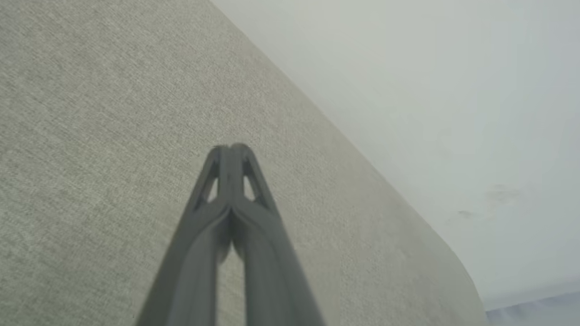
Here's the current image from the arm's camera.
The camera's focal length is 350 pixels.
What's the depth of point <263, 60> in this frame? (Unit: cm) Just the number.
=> 41.3
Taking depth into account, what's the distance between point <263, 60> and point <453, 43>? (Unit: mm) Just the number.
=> 380
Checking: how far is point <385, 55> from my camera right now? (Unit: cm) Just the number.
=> 63.5
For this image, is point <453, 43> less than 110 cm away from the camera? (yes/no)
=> Yes.
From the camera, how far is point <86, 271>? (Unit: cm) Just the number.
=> 15.3
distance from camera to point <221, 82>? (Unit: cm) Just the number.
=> 30.7
